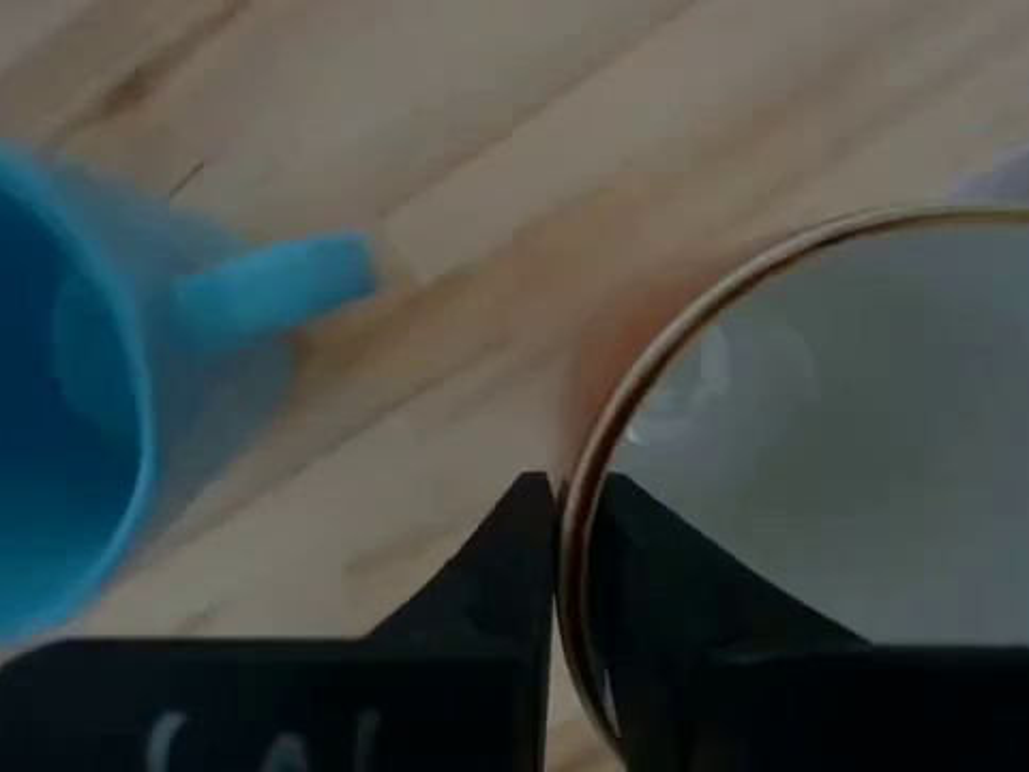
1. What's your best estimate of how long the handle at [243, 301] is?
3.2 cm
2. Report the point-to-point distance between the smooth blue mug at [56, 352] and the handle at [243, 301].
11.1 cm
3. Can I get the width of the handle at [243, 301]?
1.3 cm
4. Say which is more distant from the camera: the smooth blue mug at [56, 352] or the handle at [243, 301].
the smooth blue mug
